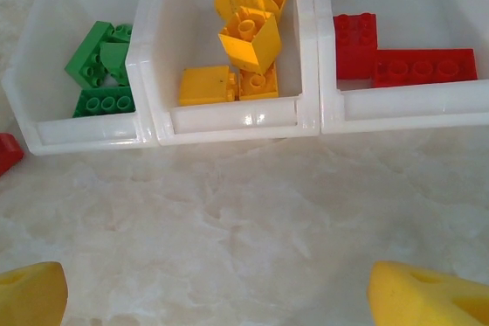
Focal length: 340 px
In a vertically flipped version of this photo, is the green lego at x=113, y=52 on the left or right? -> left
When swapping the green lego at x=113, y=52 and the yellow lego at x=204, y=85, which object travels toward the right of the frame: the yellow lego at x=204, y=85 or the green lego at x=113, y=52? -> the green lego
